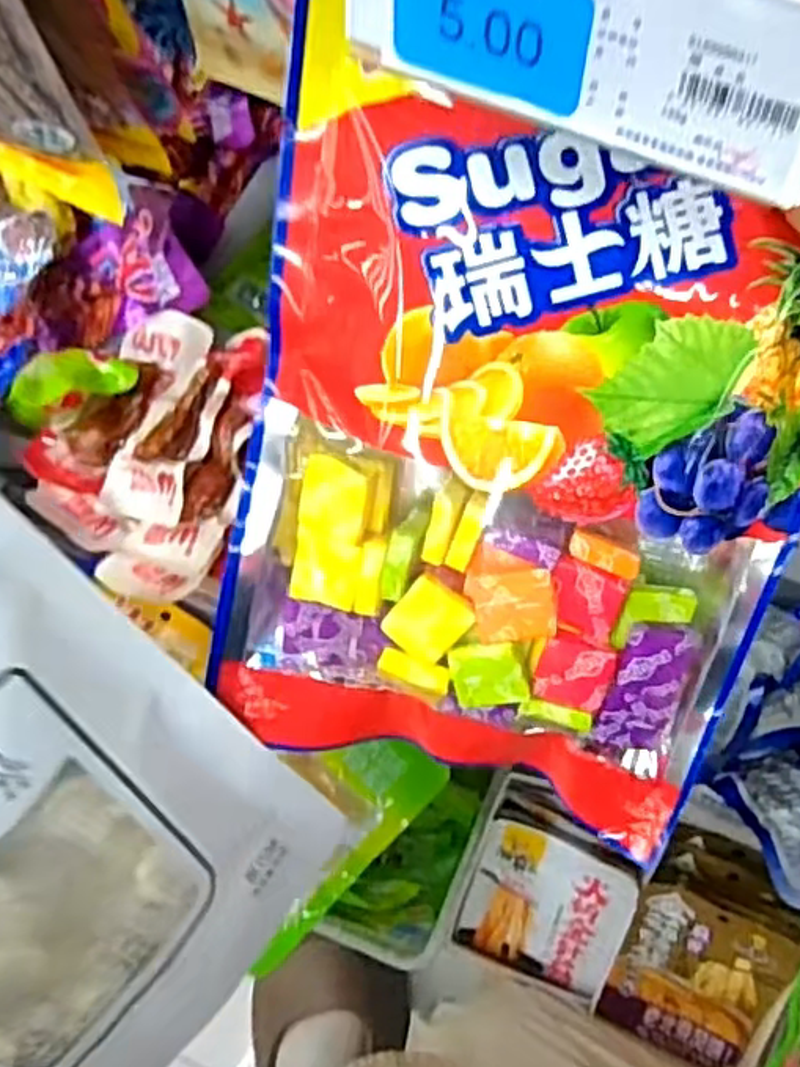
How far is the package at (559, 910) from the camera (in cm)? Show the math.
Endpoints: (472, 874), (624, 942)
True span ≈ 10.7 cm
Span in the image = √((624 - 472)² + (942 - 874)²) = 167 px
Focal length ≈ 920 px
Distance from the camera = focal length × true span / span in the image = 920 × 10.7 / 167 = 58.9 cm
